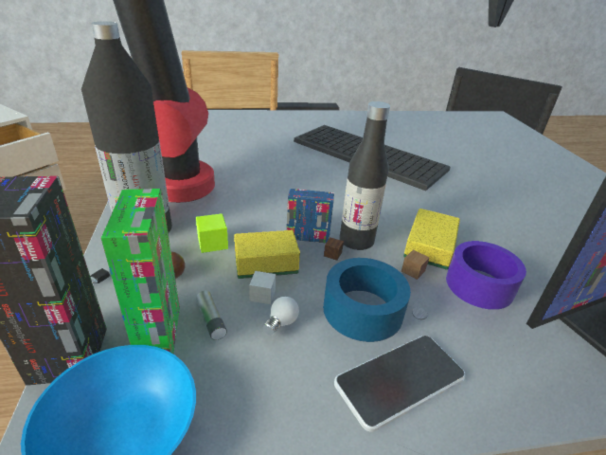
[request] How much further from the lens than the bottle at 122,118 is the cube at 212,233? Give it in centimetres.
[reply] 8.8 centimetres
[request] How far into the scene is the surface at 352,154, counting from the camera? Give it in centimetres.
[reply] 94.0 centimetres
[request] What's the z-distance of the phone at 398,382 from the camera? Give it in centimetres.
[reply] 45.4 centimetres
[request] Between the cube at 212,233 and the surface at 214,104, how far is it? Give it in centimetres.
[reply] 141.1 centimetres
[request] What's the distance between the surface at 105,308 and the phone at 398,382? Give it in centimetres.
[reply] 37.9 centimetres
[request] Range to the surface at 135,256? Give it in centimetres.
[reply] 37.5 centimetres
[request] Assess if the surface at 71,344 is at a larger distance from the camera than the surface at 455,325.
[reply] no
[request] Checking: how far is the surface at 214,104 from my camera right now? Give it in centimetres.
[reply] 187.7 centimetres
